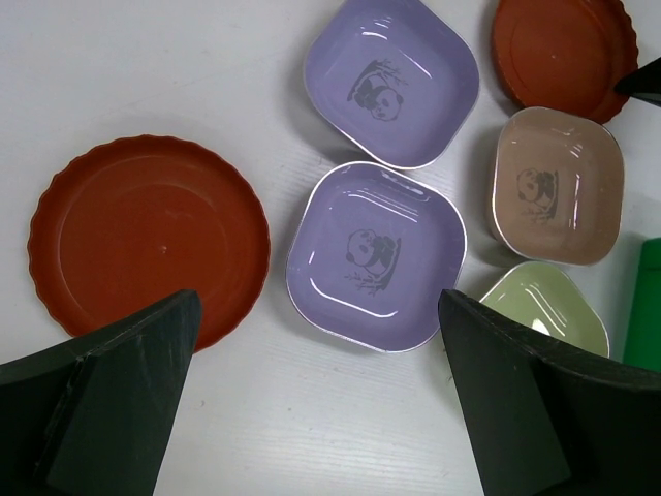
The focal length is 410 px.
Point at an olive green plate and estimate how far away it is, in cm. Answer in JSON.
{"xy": [535, 295], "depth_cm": 39.1}
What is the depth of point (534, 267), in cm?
37.0
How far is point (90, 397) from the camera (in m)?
0.084
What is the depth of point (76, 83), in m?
0.314
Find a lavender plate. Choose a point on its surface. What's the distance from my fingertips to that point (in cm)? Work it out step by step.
Where the fingertips would meet: pixel (317, 298), depth ≈ 14.9 cm
Lavender plate: pixel (379, 245), depth ≈ 36.5 cm
Ahead = object depth - fingertip depth = 36.5 - 14.9 = 21.6 cm
Right of the fingertips ≈ 4.7 cm
Down from the fingertips ≈ -2.4 cm
Straight-line distance = sqrt(ahead^2 + right^2 + down^2) = sqrt(21.6^2 + 4.7^2 + (-2.4)^2) = 22.2 cm
